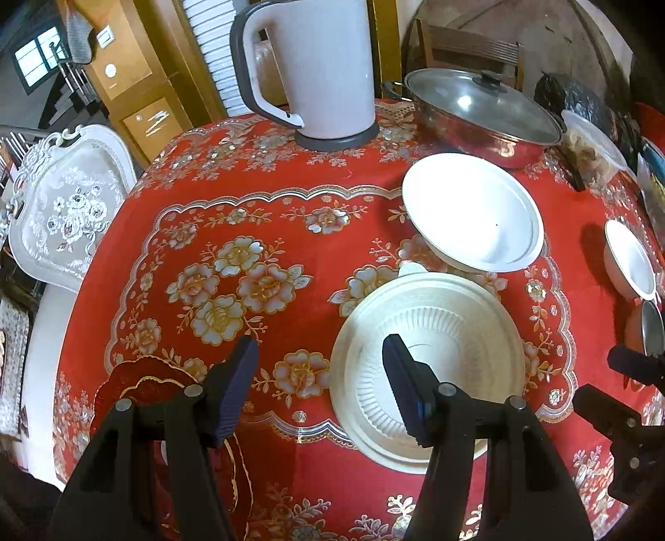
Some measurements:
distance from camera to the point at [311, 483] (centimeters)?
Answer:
15.9 centimeters, roughly.
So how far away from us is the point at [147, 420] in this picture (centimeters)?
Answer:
6.1 centimeters.
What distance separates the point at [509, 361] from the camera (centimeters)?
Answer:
That's 14.7 centimeters.
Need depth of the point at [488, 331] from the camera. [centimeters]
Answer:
16.9 centimeters or so.
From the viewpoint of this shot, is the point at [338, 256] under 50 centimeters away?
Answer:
Yes
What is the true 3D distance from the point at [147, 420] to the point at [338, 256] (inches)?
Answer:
The distance is about 8.8 inches.
